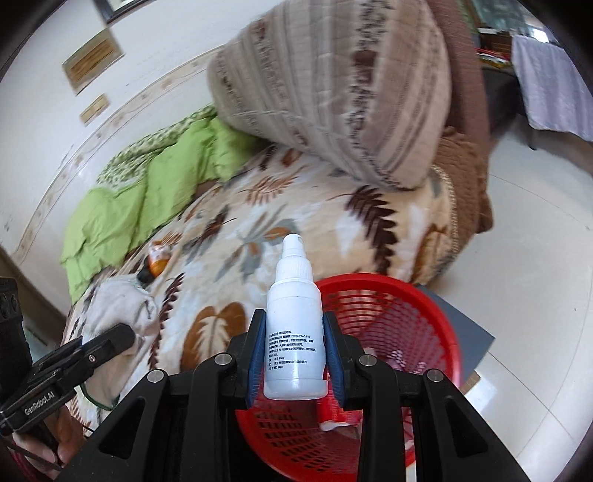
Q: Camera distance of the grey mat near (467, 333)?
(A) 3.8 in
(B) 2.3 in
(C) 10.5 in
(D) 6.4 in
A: (C)
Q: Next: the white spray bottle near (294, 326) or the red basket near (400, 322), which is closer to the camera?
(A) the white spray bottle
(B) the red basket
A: (A)
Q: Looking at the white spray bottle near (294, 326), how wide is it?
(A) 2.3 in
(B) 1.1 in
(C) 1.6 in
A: (B)
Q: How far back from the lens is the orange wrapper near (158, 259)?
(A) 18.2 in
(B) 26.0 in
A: (A)
